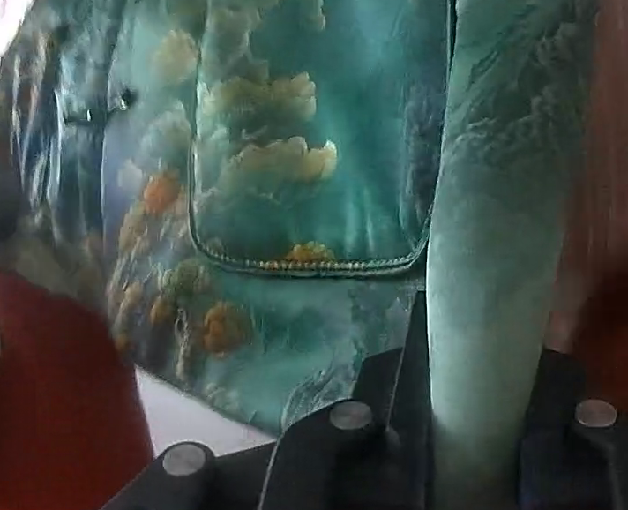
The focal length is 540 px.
(1) Next: the spot at x=161, y=71 or the spot at x=522, y=21, which is closer to the camera?
Solution: spot at x=522, y=21
(2) I want to know how far the spot at x=488, y=435 is from the spot at x=522, y=21. [centimeters] Number only.
Solution: 7.7
(3) How much deeper does the spot at x=322, y=32 sit in the image than the spot at x=488, y=435? [centimeters] Number only.
Solution: 10.4
